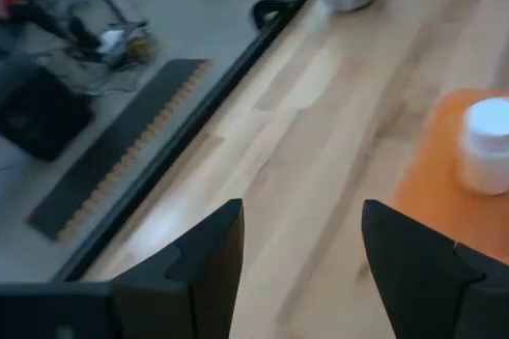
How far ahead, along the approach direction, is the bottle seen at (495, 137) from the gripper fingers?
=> 13.3 centimeters
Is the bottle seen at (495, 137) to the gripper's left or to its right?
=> right
